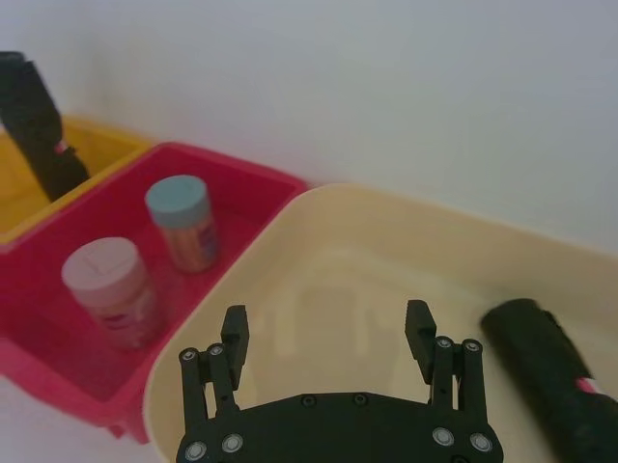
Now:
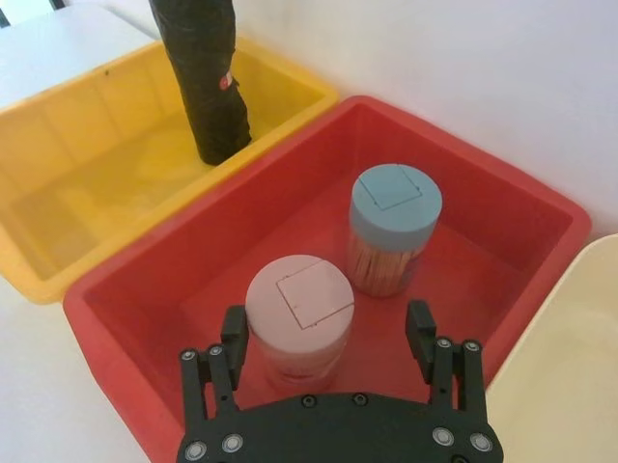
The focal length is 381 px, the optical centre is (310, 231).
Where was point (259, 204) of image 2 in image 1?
[94, 224]
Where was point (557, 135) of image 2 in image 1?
[283, 143]
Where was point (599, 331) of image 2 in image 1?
[342, 259]
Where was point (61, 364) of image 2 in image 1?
out of view
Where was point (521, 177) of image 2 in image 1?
[271, 172]
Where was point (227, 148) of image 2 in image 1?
hidden
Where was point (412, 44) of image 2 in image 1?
[190, 104]
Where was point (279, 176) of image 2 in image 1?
[107, 202]
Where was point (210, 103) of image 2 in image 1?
[50, 164]
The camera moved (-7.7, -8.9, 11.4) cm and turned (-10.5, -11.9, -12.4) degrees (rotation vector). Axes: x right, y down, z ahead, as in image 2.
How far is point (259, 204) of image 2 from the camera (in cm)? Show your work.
Same point in image 1: (94, 224)
Lens distortion: small
Corrected for the turn = (94, 224) rotated by (10.5, 11.9, 12.4) degrees = (197, 121)
Disparity in y = 121 − 204 = -83 px
Pixels from centre = 121 − 231 = -110 px
Depth = (focal length × move down − pixels from centre × move ahead) ÷ disparity = (381 × (-8.9) − (-110) × 11.4) ÷ (-83) = (-3390.9 − (-1254)) ÷ (-83) = -2136.9 ÷ (-83) = 25.7 cm
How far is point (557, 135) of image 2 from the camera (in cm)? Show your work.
Same point in image 1: (283, 143)
Lens distortion: small
Corrected for the turn = (283, 143) rotated by (10.5, 11.9, 12.4) degrees = (392, 69)
Disparity in x = 392 − 557 = -165 px
Pixels from centre = 392 − 310 = 82 px
Depth = (focal length × move right − pixels from centre × move ahead) ÷ disparity = (381 × (-7.7) − 82 × 11.4) ÷ (-165) = (-2933.7 − 934.8) ÷ (-165) = -3868.5 ÷ (-165) = 23.4 cm
